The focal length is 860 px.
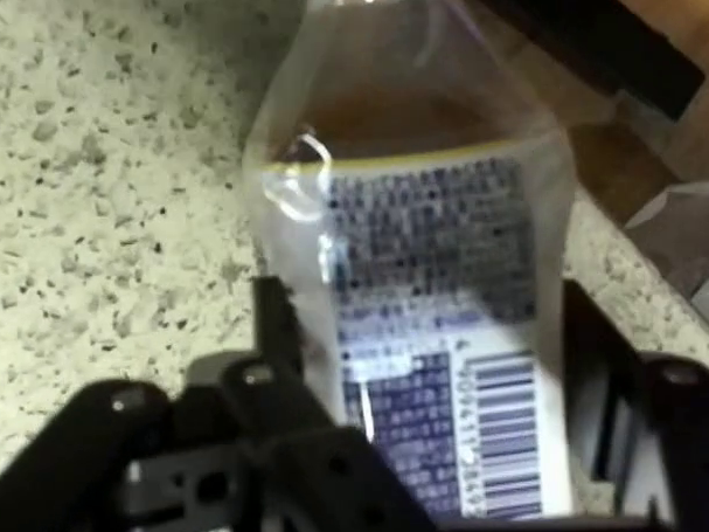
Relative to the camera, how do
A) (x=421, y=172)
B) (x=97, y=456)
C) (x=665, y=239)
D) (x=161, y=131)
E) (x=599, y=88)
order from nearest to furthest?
(x=97, y=456) → (x=421, y=172) → (x=161, y=131) → (x=665, y=239) → (x=599, y=88)

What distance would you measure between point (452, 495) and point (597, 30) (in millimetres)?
1175

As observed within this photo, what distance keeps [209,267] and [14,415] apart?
0.218 feet

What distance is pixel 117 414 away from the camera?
0.364 feet

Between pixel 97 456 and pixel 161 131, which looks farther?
pixel 161 131

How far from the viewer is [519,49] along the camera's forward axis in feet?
4.198

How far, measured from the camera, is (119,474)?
0.338 ft

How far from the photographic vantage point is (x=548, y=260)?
154 millimetres

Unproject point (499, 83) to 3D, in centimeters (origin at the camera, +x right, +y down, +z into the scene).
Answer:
(2.5, -3.3, 15.6)

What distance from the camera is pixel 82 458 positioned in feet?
0.336

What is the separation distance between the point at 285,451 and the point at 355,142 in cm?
6.5

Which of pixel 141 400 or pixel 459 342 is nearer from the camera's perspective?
pixel 141 400

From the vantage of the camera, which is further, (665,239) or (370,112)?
(665,239)

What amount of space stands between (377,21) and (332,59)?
11 millimetres

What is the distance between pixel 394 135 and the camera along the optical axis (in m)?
0.148

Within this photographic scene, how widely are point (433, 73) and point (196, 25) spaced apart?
0.104 meters

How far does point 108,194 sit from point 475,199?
0.119 meters

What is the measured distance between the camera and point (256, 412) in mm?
116

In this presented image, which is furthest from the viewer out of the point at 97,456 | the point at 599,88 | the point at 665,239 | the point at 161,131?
the point at 599,88

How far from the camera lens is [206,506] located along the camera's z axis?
11.9 centimetres

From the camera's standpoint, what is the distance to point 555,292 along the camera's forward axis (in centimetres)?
15.6

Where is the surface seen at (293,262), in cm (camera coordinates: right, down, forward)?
(-1.1, -0.1, 15.2)

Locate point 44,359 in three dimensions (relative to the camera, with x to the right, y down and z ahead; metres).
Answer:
(-0.084, 0.025, 0.226)
